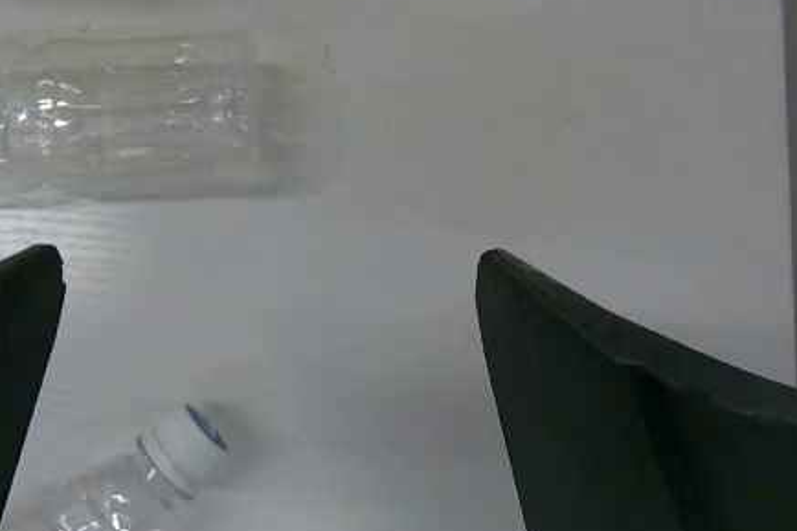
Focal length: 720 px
How much further along its pointing direction must the tool tip go to reach the level of the white cap at pixel <186, 447>, in inches? Answer in JSON. -> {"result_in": 0.5}
Horizontally speaking, is the white cap at pixel <186, 447> right of the tool tip? Answer in JSON. -> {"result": false}
